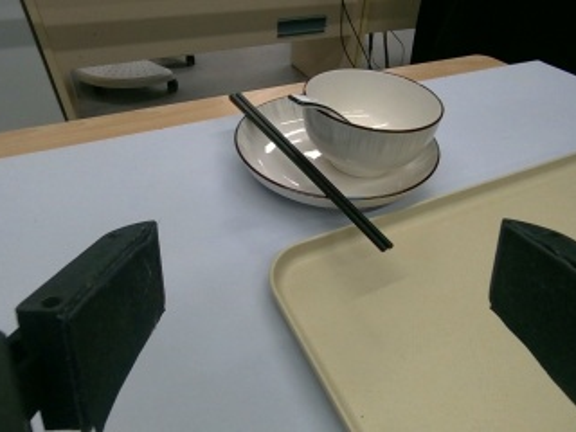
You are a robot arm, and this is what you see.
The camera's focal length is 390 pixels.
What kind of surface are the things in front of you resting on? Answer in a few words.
A table with a pale covering

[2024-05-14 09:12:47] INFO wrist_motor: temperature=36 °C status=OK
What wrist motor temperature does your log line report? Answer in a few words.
36 °C

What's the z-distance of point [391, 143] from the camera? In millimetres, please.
approx. 287 mm

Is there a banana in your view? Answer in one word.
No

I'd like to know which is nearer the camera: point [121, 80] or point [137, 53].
point [137, 53]

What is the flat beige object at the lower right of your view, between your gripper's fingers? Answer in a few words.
A serving tray

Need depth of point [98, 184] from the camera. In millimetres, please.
approx. 336 mm

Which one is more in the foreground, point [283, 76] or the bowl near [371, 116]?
the bowl near [371, 116]

